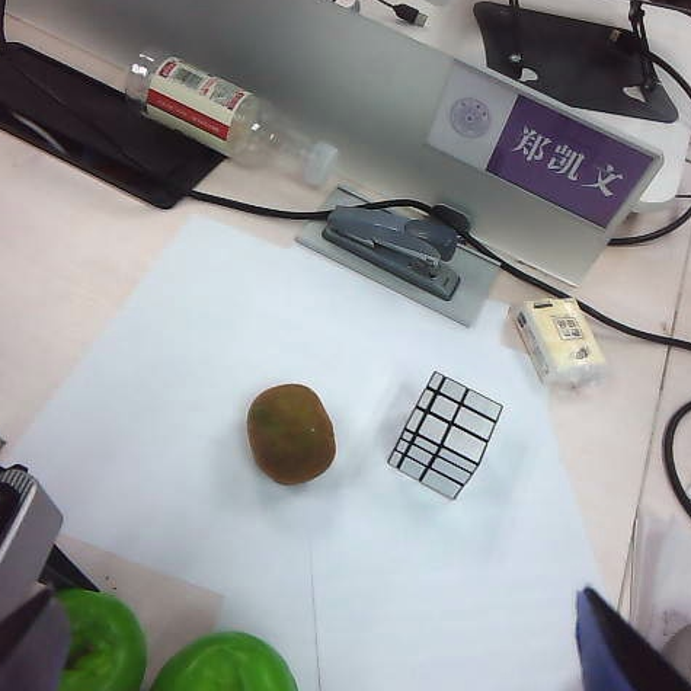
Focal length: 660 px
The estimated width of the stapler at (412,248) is 5.2 centimetres.
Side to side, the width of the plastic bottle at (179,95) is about 6.1 centimetres.
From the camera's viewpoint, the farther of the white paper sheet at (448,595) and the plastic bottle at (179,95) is the plastic bottle.
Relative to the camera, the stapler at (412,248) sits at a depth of 59.1 centimetres.
